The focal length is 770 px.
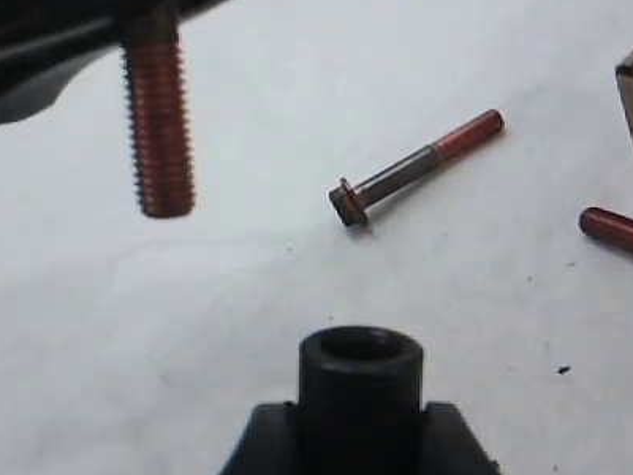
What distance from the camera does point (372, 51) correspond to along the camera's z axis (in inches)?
14.70

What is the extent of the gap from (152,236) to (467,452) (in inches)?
10.92

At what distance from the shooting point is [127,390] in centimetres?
29.7

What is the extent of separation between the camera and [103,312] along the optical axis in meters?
0.34

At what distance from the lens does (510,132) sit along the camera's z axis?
29.2cm

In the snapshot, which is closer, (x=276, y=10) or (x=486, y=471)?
(x=486, y=471)

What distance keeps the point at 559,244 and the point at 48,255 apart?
0.25m

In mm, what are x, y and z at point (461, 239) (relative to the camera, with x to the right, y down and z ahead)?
(51, 1, 268)

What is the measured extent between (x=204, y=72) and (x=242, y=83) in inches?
1.48

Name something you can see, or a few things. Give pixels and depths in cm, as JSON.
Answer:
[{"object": "black sleeve", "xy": [360, 383], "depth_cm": 10.0}]

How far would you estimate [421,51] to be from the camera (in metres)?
0.35

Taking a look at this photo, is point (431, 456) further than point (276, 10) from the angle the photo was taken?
No

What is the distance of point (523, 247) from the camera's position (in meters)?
0.25

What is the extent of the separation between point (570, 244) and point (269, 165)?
0.499ft

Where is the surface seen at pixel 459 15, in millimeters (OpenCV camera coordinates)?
(67, -103, 359)

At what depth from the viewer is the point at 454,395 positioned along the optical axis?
22.9cm

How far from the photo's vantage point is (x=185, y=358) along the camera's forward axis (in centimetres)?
29.4

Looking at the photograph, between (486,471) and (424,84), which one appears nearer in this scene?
(486,471)
